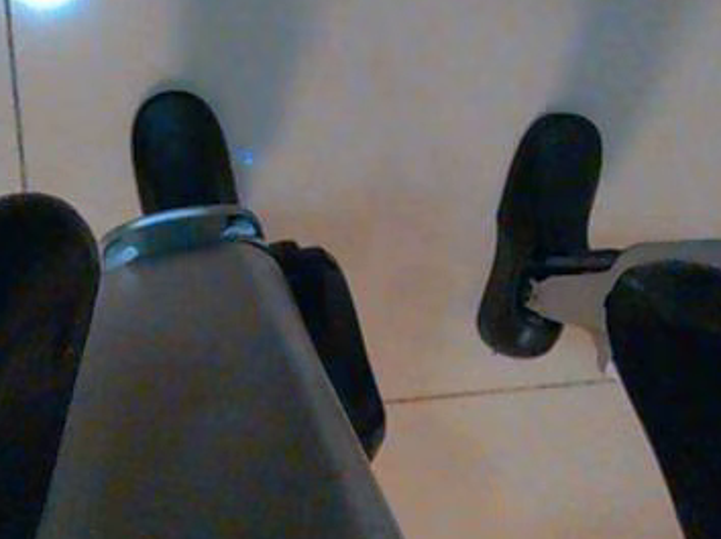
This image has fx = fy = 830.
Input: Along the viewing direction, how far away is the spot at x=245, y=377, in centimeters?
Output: ~15.7 centimeters
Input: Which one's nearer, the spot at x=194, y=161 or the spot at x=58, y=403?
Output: the spot at x=58, y=403
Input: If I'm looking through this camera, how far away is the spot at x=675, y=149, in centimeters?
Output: ~64.5 centimeters
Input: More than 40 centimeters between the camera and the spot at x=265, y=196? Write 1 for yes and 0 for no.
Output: 1
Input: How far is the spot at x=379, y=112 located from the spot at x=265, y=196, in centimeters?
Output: ~10.2 centimeters
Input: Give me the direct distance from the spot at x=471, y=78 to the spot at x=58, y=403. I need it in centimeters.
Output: ~54.4 centimeters
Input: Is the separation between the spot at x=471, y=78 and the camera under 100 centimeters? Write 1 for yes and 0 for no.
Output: 1
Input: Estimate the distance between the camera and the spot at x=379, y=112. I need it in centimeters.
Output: ~59.4 centimeters
